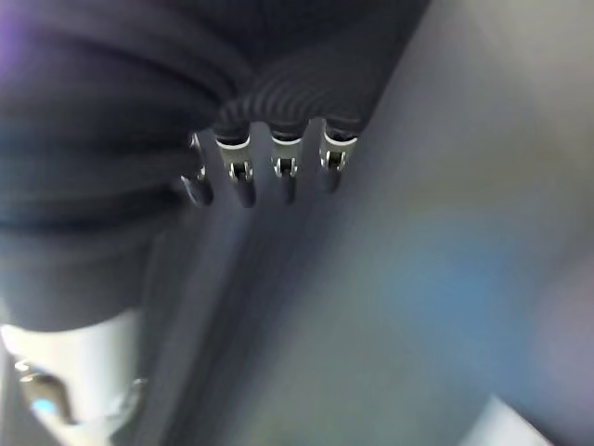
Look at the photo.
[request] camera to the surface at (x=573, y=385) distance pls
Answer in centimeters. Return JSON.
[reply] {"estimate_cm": 18.7}
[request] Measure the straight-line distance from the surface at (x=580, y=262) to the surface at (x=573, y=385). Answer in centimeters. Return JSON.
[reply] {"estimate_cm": 8.1}
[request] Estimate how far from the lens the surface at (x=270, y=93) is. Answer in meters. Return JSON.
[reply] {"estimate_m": 0.060}
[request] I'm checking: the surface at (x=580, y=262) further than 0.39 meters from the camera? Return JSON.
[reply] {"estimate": false}
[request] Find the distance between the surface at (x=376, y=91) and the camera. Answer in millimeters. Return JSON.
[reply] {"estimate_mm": 64}
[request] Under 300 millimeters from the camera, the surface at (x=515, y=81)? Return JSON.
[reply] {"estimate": true}
